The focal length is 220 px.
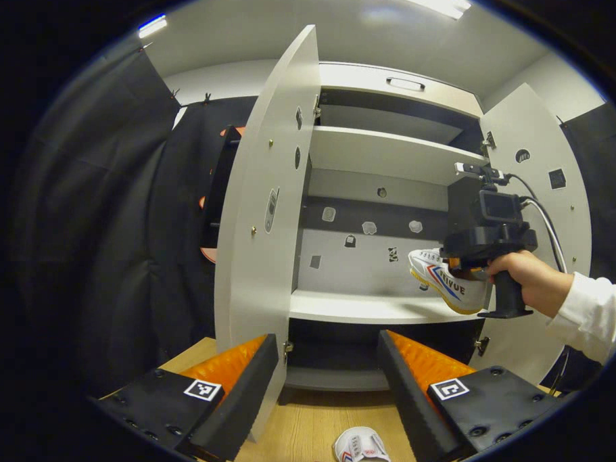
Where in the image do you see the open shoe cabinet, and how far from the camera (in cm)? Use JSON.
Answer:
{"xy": [369, 193], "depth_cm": 62.3}

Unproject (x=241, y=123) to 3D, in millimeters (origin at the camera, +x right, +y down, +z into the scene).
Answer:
(-323, -566, 860)

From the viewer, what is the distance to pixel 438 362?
0.265 feet

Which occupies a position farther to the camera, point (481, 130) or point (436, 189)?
point (436, 189)

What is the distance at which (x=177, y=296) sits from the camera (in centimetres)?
78.4

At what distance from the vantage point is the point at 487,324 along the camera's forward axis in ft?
1.009

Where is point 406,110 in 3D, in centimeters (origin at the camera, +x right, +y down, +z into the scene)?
(26.3, -39.0, 47.3)

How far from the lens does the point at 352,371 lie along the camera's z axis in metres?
0.405

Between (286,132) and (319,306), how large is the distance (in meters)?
0.380

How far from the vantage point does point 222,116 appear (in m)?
0.865

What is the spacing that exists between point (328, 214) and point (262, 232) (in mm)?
437

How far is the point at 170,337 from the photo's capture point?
2.332ft

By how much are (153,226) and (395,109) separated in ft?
3.256

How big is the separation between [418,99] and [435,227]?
446 millimetres

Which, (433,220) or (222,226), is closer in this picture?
(222,226)

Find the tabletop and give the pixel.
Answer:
[301, 430]

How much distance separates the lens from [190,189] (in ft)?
2.712

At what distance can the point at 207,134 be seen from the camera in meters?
0.855

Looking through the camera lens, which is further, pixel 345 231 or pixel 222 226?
pixel 345 231
